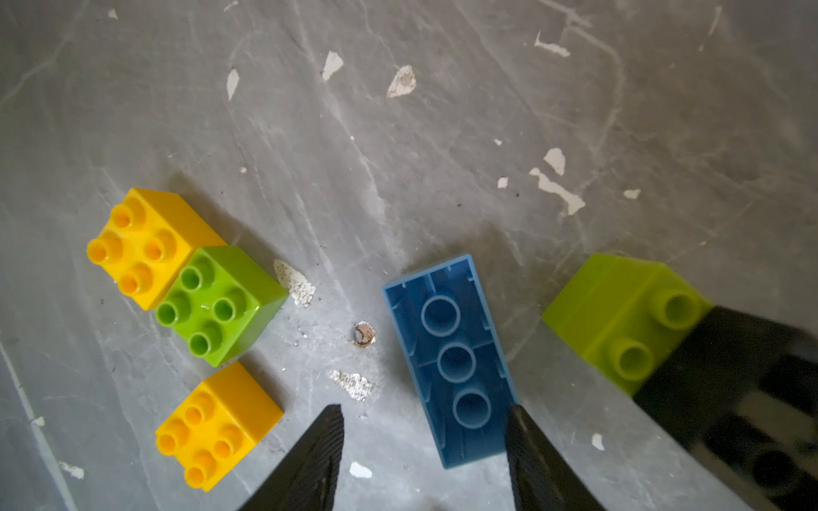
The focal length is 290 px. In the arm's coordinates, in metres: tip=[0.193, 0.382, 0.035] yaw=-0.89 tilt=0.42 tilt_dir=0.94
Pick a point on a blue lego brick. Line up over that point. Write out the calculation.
Blue lego brick: at (441, 316)
Where the gripper would land: (422, 405)
Gap right in the picture ≈ 0.006 m
Gap up in the picture ≈ 0.028 m
Picture right, in the arm's axes = (cos(yaw), sin(yaw)) = (cos(-0.89), sin(-0.89)) = (0.629, -0.777)
Picture up, in the arm's axes = (-sin(yaw), cos(yaw)) = (0.777, 0.629)
Move = gap right × picture right + gap up × picture up = 0.006 × (0.629, -0.777) + 0.028 × (0.777, 0.629) = (0.026, 0.013) m
Goal = tip + move = (0.193, 0.382) + (0.026, 0.013) = (0.219, 0.395) m
Distance to move = √(0.026² + 0.013²) = 0.029 m
Lined up before the move (within 0.02 m)? 0.029 ≥ 0.02, so no
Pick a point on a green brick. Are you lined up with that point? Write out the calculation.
Green brick: at (223, 300)
Where the gripper would land: (422, 405)
Gap right in the picture ≈ -0.072 m
Gap up in the picture ≈ 0.035 m
Picture right, in the arm's axes = (cos(yaw), sin(yaw)) = (cos(-0.89), sin(-0.89)) = (0.629, -0.777)
Picture up, in the arm's axes = (-sin(yaw), cos(yaw)) = (0.777, 0.629)
Move = gap right × picture right + gap up × picture up = -0.072 × (0.629, -0.777) + 0.035 × (0.777, 0.629) = (-0.018, 0.078) m
Goal = tip + move = (0.193, 0.382) + (-0.018, 0.078) = (0.175, 0.460) m
Distance to move = √((-0.018)² + 0.078²) = 0.080 m
Lined up (within 0.02 m)? 0.080 ≥ 0.02, so no
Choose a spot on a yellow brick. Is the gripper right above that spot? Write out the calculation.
Yellow brick: at (154, 231)
Where the gripper would land: (422, 405)
Gap right in the picture ≈ -0.101 m
Gap up in the picture ≈ 0.058 m
Picture right, in the arm's axes = (cos(yaw), sin(yaw)) = (cos(-0.89), sin(-0.89)) = (0.629, -0.777)
Picture up, in the arm's axes = (-sin(yaw), cos(yaw)) = (0.777, 0.629)
Move = gap right × picture right + gap up × picture up = -0.101 × (0.629, -0.777) + 0.058 × (0.777, 0.629) = (-0.018, 0.115) m
Goal = tip + move = (0.193, 0.382) + (-0.018, 0.115) = (0.175, 0.497) m
Distance to move = √((-0.018)² + 0.115²) = 0.116 m
Lined up (within 0.02 m)? 0.116 ≥ 0.02, so no
